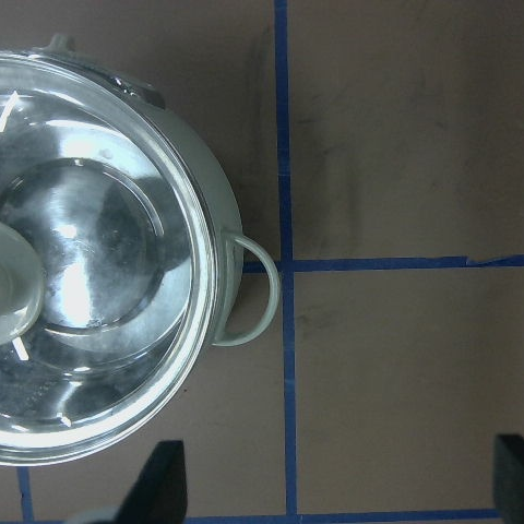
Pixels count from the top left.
How do I reposition the tool tip sideways and up or down so it's aimed at the lid at pixel x=52, y=155? Use millimetres. 178 left; 113 up
how far is the lid at pixel x=52, y=155 in front of gripper along the direction its pointing
Use millimetres. 194
